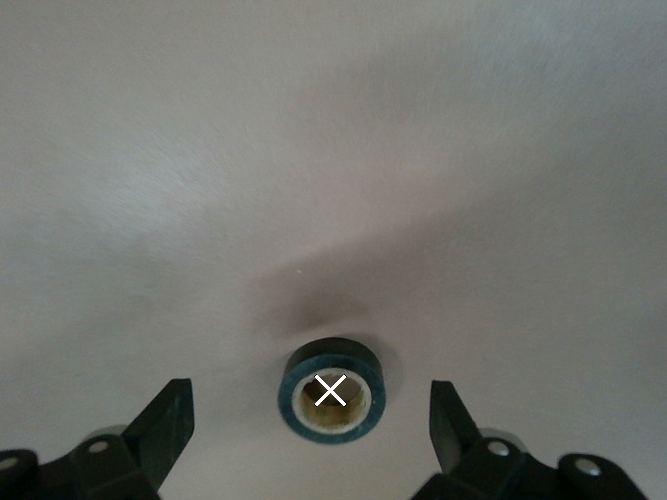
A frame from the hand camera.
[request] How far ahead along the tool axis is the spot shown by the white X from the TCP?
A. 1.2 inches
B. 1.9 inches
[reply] B.
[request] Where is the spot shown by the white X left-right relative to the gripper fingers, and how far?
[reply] 0.3 inches right
